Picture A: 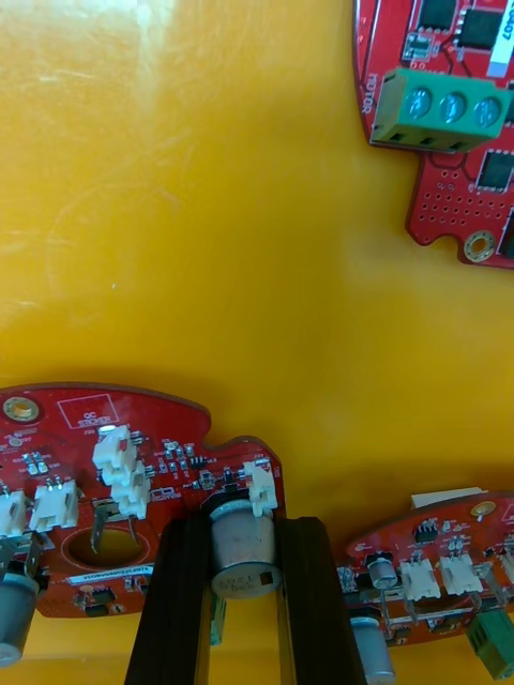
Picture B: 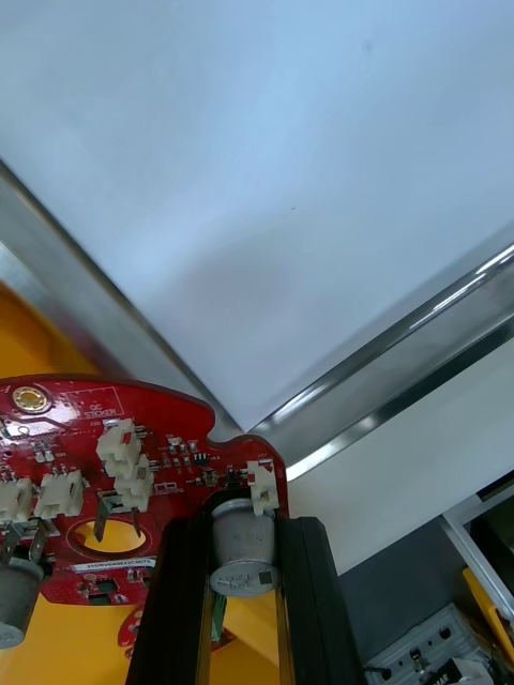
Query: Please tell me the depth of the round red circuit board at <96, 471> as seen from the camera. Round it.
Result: 4 inches.
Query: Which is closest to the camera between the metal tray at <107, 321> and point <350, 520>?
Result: The metal tray at <107, 321>.
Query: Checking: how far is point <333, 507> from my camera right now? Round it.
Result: 10 inches.
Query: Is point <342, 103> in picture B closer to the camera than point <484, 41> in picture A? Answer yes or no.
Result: No.
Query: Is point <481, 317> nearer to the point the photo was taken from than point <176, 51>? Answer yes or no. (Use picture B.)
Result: No.
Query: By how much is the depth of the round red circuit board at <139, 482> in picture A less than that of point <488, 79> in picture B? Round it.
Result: 3 inches.
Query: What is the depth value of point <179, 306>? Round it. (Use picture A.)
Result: 3 inches.
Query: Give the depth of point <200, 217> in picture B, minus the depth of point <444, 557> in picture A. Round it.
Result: 3 inches.
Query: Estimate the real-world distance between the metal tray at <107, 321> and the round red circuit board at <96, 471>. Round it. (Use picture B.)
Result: 4 inches.
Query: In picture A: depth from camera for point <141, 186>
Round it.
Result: 3 inches.
